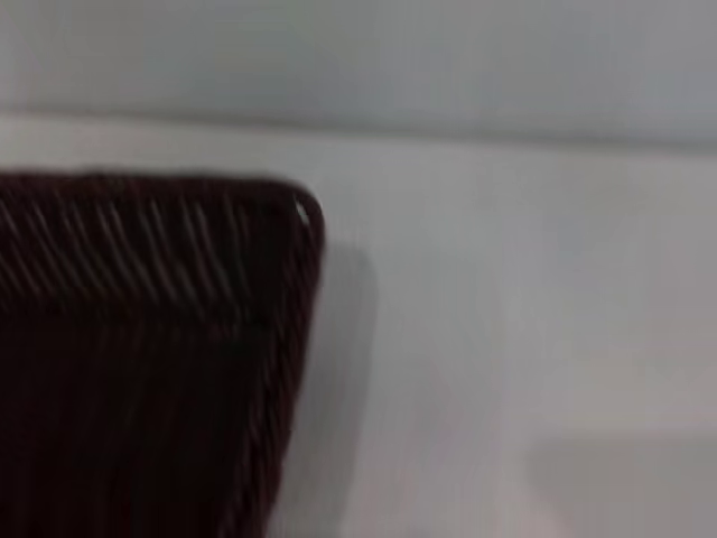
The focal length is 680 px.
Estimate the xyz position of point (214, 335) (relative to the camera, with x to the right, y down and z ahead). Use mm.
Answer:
(-91, 39, 406)

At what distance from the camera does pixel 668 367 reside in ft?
1.275

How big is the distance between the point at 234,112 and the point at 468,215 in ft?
0.689

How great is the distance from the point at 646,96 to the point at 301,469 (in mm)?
340

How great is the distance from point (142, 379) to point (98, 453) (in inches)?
1.83

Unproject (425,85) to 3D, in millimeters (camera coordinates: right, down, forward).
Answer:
(43, -134, 494)

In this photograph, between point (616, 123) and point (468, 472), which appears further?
point (616, 123)

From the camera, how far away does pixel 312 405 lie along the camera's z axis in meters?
0.389

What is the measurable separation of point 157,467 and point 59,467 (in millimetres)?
54

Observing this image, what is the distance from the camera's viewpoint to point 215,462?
36.1cm

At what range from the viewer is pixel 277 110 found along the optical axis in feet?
1.751

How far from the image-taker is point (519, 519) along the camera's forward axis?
34.1 cm

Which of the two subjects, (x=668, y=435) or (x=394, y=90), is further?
(x=394, y=90)

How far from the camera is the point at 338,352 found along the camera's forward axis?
1.341 feet

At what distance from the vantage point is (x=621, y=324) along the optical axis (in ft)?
1.334

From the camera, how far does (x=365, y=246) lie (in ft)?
1.503

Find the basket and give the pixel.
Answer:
(147, 359)
